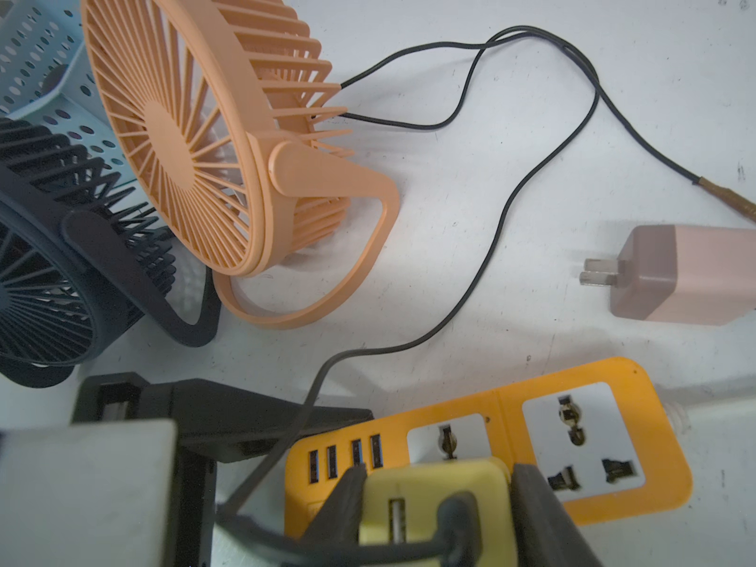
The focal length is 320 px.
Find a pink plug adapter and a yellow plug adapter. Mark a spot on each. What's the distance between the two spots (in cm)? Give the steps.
Pink plug adapter: pixel (696, 274), depth ~ 12.1 cm
Yellow plug adapter: pixel (435, 491), depth ~ 7.9 cm
Difference across the image ~ 11.5 cm
Depth difference = 12.1 - 7.9 = 4.2 cm
Distance = sqrt(difference across the image**2 + depth difference**2) = sqrt(11.5**2 + 4.2**2) = 12.2 cm
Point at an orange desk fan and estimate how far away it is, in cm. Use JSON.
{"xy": [189, 137], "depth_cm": 13.9}
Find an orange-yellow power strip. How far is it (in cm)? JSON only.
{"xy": [509, 399], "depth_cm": 13.1}
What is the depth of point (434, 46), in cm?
25.8
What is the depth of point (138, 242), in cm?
19.1
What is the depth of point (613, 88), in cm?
20.0
